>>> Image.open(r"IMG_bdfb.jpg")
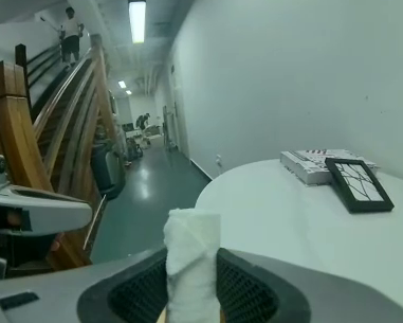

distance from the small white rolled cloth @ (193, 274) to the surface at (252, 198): 25.7 centimetres
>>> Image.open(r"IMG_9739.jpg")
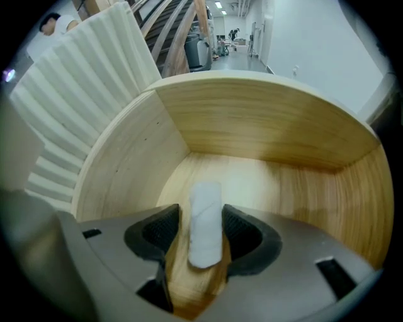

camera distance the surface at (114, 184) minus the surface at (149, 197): -4.8 centimetres
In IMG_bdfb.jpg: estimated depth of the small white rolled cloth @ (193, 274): 8.7 centimetres
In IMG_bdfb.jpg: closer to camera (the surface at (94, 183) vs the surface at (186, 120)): the surface at (94, 183)
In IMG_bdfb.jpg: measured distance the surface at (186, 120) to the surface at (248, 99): 170.6 centimetres
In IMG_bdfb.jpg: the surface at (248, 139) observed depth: 107.0 centimetres
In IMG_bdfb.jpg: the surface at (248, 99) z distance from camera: 97.9 centimetres
